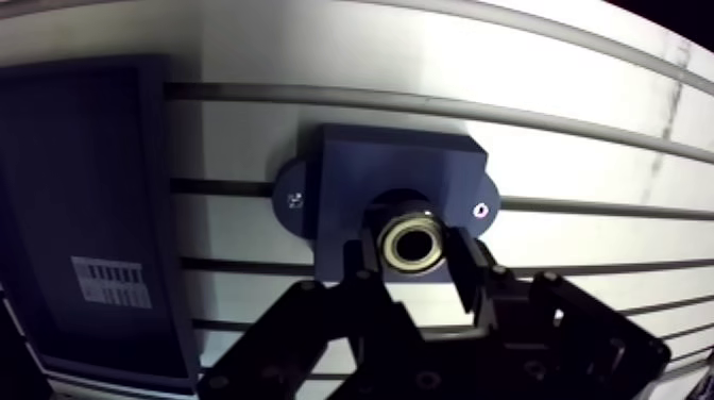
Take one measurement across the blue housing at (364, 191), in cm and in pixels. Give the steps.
Actual size ≈ 10.5 cm
Endpoints: (277, 219), (486, 153)
Apparent size = √((486 - 277)² + (219 - 153)²) = 219 px
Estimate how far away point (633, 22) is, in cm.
16.9
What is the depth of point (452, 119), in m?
0.193
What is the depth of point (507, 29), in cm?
17.2
